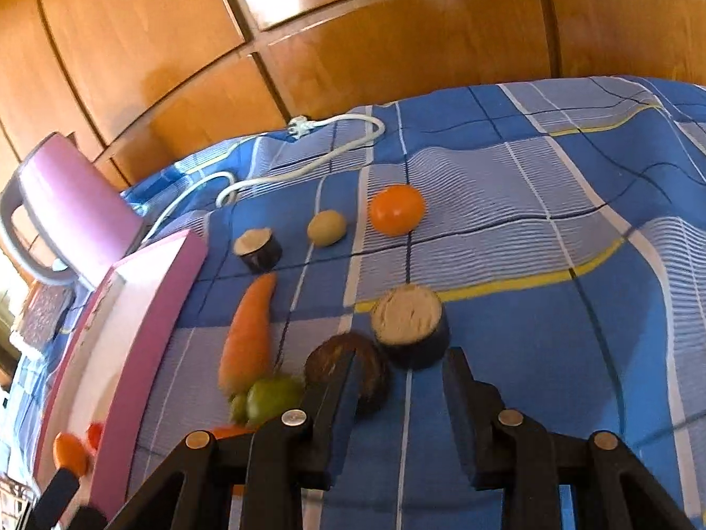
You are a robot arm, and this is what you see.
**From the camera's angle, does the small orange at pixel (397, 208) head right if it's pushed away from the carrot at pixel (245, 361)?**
yes

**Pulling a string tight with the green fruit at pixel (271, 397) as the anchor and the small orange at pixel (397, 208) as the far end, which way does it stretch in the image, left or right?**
right

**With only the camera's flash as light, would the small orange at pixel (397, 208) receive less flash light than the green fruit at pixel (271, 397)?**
yes

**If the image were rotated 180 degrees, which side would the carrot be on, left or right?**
right

